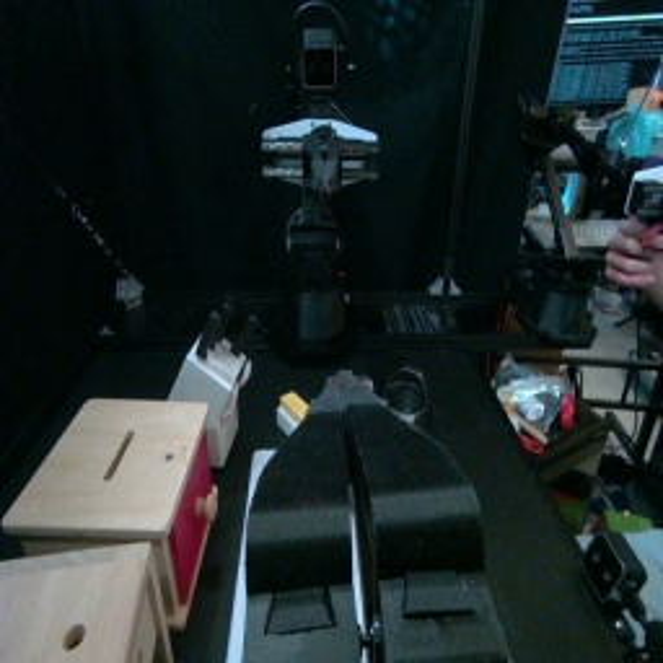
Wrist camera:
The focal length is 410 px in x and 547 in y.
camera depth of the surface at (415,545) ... 7 centimetres
